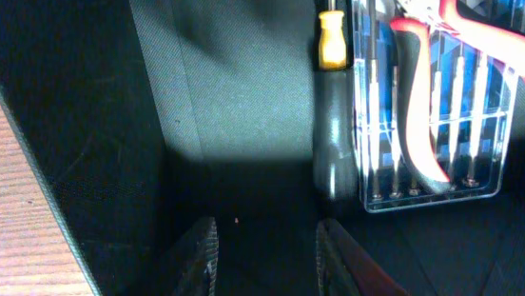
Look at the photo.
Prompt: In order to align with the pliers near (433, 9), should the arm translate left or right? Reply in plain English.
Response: Right, judging by the image.

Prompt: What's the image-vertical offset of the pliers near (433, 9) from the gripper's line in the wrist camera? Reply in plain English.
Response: Around 6.0 centimetres up, I think.

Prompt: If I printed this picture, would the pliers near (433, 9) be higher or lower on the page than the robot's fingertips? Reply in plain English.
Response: The pliers near (433, 9) is higher in the picture.

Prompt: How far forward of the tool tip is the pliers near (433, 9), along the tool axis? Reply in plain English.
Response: 5.5 centimetres in the pointing direction.

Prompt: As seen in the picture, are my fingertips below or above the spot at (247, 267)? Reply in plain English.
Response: In the picture, the fingertips are above the spot at (247, 267).

